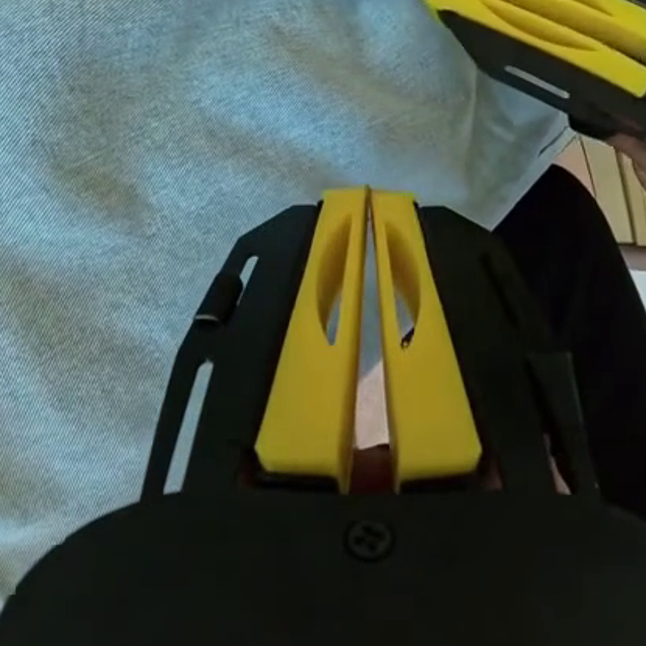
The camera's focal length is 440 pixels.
Of the two, point (67, 279) and point (645, 403), the one nearest the camera is point (67, 279).
Of point (98, 280) and point (551, 266), the more distant from the viewpoint is point (551, 266).
The z-distance from the camera to point (27, 308) is 0.147 meters.
